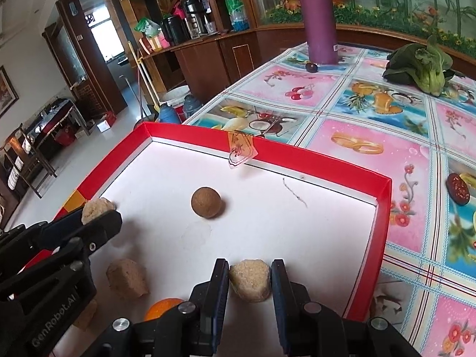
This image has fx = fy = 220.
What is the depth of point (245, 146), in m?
0.165
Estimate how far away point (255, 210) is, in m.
0.161
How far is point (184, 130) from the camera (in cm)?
20.5
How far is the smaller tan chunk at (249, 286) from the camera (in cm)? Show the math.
Actual size ≈ 2.4 cm
Opposite edges: (249, 259), (250, 302)
Size in pixels = √((250 - 249)² + (302 - 259)²) = 43 px
Depth = focal length · actual size / size in pixels = 220 · 2.4 / 43 = 12.3 cm
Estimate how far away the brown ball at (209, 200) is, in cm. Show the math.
Actual size ≈ 2.2 cm
Opposite edges: (196, 214), (218, 193)
Size in pixels = √((218 - 196)² + (214 - 193)²) = 30 px
Depth = focal length · actual size / size in pixels = 220 · 2.2 / 30 = 16.1 cm
